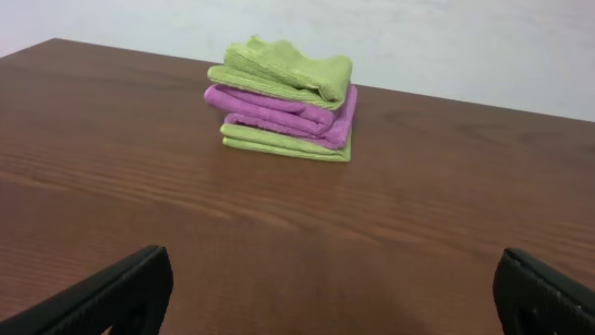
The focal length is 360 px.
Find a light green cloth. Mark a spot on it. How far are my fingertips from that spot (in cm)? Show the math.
Where the fingertips would meet: pixel (326, 264), depth ≈ 9.5 cm
Light green cloth: pixel (267, 69), depth ≈ 38.8 cm
Ahead = object depth - fingertip depth = 38.8 - 9.5 = 29.3 cm
Right of the fingertips ≈ -6.7 cm
Down from the fingertips ≈ -11.0 cm
Straight-line distance = √(ahead² + right² + down²) = √(29.3² + (-6.7)² + (-11.0)²) = 32.0 cm
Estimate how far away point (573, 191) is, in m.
0.43
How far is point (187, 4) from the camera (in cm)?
63.4
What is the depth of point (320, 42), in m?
0.64
